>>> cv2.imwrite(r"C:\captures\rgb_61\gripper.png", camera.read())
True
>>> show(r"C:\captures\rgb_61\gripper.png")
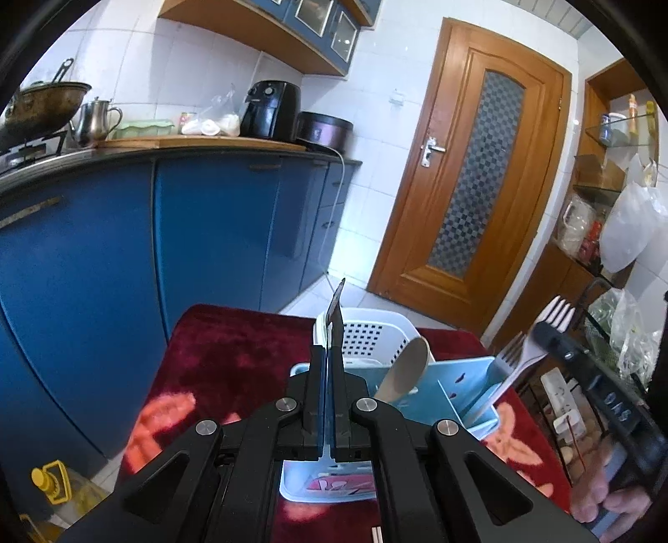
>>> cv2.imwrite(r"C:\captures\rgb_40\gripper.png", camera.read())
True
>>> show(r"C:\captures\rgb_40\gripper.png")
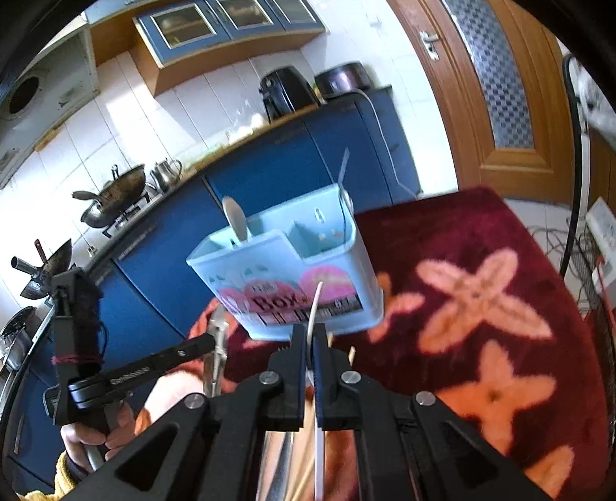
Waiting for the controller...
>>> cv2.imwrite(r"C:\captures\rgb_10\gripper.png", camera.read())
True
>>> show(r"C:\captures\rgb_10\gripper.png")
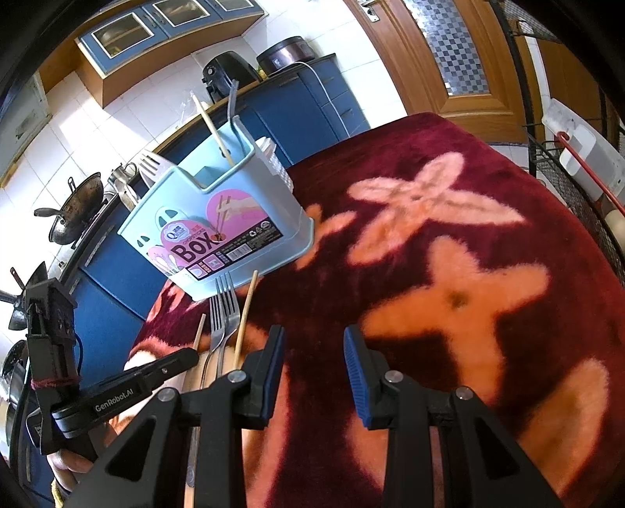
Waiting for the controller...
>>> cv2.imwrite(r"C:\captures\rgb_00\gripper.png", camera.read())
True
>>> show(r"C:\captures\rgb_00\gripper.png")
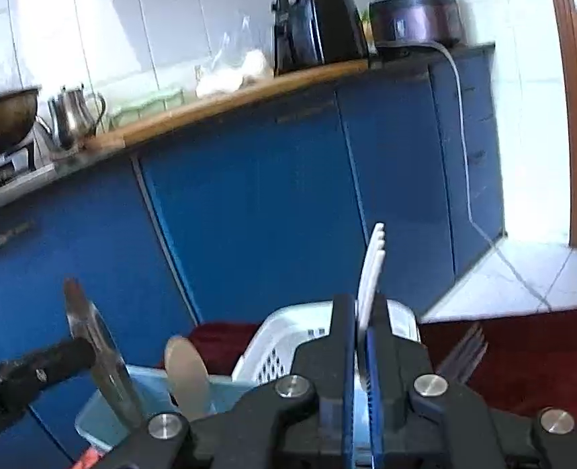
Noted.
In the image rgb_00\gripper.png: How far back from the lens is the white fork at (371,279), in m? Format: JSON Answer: {"estimate_m": 0.121}
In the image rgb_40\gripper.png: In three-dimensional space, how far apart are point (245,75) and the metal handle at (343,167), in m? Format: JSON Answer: {"estimate_m": 0.887}
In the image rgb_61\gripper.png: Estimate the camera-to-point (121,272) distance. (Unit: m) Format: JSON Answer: {"estimate_m": 0.402}
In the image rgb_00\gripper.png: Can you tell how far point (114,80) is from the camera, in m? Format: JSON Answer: {"estimate_m": 1.047}
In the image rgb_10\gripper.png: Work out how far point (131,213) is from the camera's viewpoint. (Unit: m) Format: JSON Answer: {"estimate_m": 0.189}
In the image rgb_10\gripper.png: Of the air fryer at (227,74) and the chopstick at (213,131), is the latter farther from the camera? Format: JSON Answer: {"estimate": false}
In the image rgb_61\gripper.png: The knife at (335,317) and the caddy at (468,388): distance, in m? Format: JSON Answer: {"estimate_m": 0.188}
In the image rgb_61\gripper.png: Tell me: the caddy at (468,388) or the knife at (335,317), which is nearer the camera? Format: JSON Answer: {"estimate": "knife"}
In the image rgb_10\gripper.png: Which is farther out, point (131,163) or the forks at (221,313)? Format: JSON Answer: {"estimate": "point (131,163)"}
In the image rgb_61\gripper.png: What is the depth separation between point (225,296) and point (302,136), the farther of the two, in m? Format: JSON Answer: {"estimate_m": 0.383}
